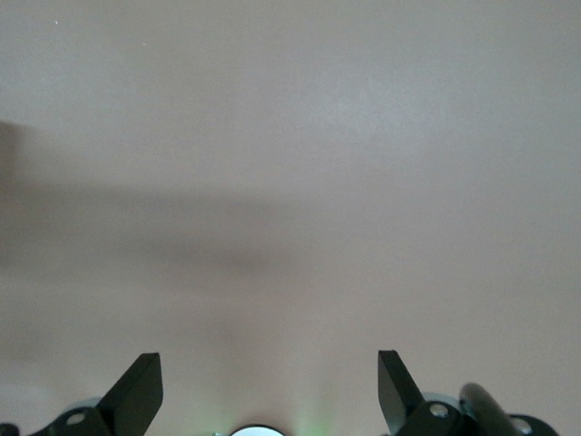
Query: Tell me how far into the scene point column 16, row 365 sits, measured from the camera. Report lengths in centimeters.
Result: Maybe 70.8 cm.
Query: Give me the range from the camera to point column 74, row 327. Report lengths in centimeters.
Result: 68.6 cm.
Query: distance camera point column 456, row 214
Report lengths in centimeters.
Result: Roughly 61.0 cm.
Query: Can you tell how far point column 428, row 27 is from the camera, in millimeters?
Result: That's 558 mm.
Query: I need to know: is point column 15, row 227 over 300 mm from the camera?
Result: yes
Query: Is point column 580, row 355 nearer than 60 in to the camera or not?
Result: yes
